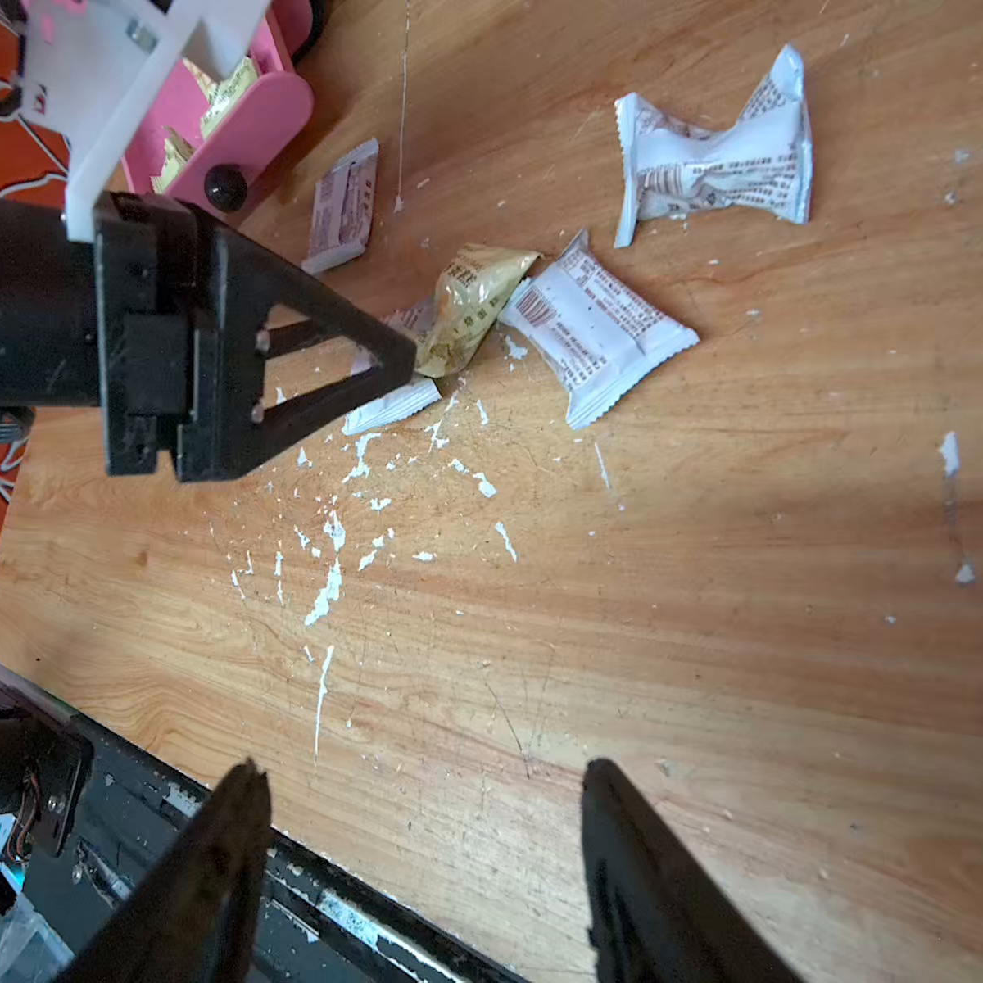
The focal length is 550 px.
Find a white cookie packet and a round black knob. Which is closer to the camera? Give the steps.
White cookie packet: pixel (593, 325), depth: about 22.5 cm
Round black knob: pixel (227, 182), depth: about 40.8 cm
Compare the depths: 22.5 < 40.8
Closer to the camera: white cookie packet
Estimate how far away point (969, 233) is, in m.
0.174
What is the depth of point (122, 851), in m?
0.351
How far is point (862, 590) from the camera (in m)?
0.168
